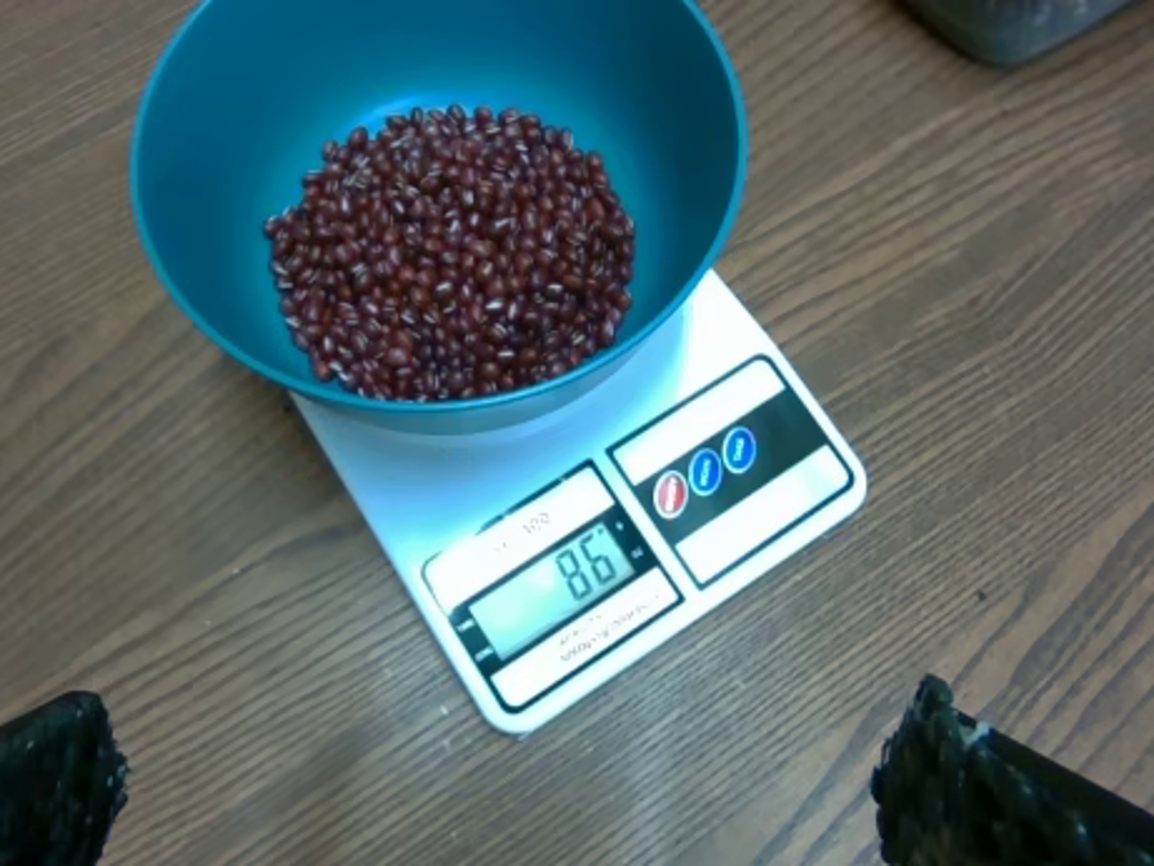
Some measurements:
how big is the display at (582, 571) lengthwise
I need it in inches. No need to be exact. Digits only.
2

Exceeds 2 in in width: the display at (582, 571)? Answer yes or no.
no

